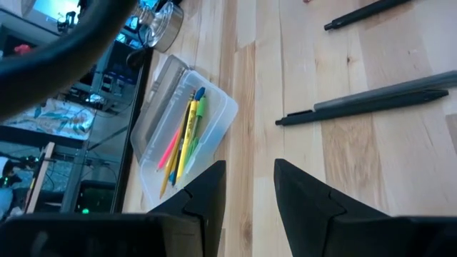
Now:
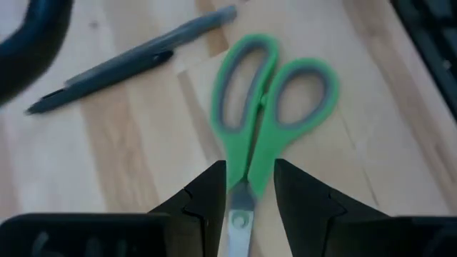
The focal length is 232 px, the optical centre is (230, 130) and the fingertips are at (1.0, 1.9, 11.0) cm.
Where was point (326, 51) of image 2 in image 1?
out of view
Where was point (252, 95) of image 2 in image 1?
out of view
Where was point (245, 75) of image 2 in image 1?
out of view
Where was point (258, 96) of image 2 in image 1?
out of view
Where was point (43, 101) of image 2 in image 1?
[289, 118]
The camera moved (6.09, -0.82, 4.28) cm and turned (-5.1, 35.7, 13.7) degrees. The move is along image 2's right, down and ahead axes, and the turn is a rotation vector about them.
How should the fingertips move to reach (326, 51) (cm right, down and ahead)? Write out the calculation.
In image 1: out of view, so can't triangulate
Estimated depth ≈ 14.3 cm
Right of the camera = (x - centre x) × depth / focal length = (326 - 230) × 14.3 / 232 = 5.9 cm
Down from the camera = (y - centre y) × depth / focal length = (51 - 130) × 14.3 / 232 = -4.9 cm
Offset = (right, down, depth) - fingertips = (5.9, -4.9, 14.3) - (1.0, 1.9, 11.0) = (4.9, -6.8, 3.3) cm
Would the fingertips close on that exact spot? no
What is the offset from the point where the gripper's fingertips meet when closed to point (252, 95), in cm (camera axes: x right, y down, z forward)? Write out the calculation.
In image 1: out of view, so can't triangulate
Estimated depth ≈ 14.8 cm
Right of the camera = (x - centre x) × depth / focal length = (252 - 230) × 14.8 / 232 = 1.4 cm
Down from the camera = (y - centre y) × depth / focal length = (95 - 130) × 14.8 / 232 = -2.2 cm
Offset = (right, down, depth) - fingertips = (1.4, -2.2, 14.8) - (1.0, 1.9, 11.0) = (0.4, -4.1, 3.8) cm
Would the fingertips close on that exact spot? no
